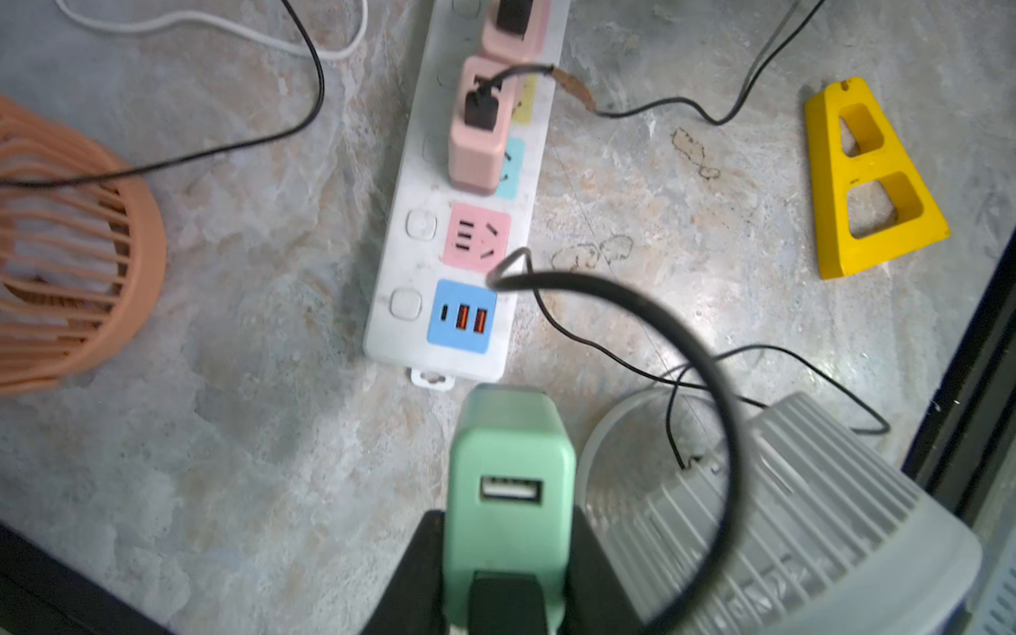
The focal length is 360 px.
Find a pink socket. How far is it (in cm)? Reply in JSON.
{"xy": [477, 236], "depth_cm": 19.8}
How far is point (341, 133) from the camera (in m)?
0.22
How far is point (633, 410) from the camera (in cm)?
23.2
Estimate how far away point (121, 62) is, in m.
0.20
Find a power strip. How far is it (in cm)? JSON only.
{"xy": [408, 263], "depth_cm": 19.2}
